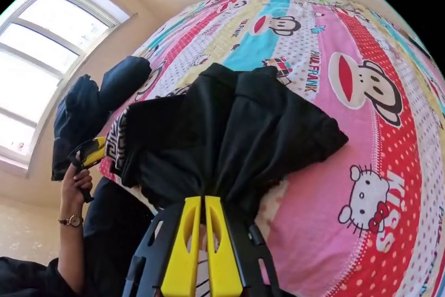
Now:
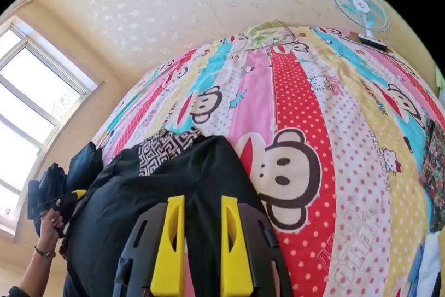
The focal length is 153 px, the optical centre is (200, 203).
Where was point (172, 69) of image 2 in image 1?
[224, 2]
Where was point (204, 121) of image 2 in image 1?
[288, 35]
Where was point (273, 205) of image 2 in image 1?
[377, 104]
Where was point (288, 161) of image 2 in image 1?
[378, 80]
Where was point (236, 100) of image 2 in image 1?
[318, 30]
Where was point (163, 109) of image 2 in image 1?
[229, 23]
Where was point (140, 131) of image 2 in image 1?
[203, 38]
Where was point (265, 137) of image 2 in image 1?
[356, 59]
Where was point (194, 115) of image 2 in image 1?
[275, 29]
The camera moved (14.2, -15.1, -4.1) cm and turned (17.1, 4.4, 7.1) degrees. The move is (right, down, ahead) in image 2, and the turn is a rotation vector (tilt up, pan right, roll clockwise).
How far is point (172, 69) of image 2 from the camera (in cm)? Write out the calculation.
Same point in image 1: (224, 2)
Lens distortion: too large to triangulate
Depth by eye: about 75.5 cm
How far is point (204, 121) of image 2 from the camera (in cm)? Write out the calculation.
Same point in image 1: (288, 35)
Lens distortion: too large to triangulate
Depth by eye: about 37.4 cm
